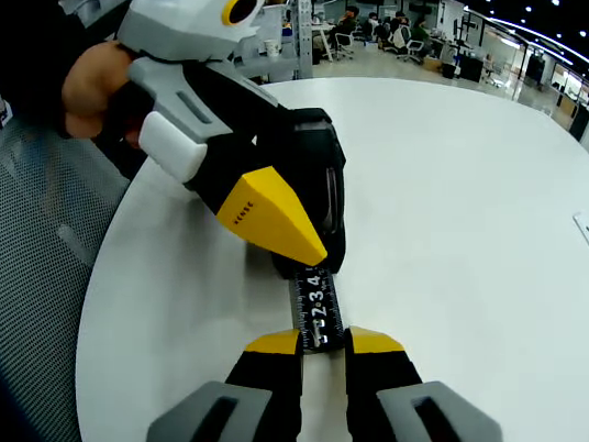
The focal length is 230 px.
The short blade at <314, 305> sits 120 millimeters from the camera.
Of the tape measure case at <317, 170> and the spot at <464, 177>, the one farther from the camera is the spot at <464, 177>.
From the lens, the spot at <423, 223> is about 162 millimeters away.
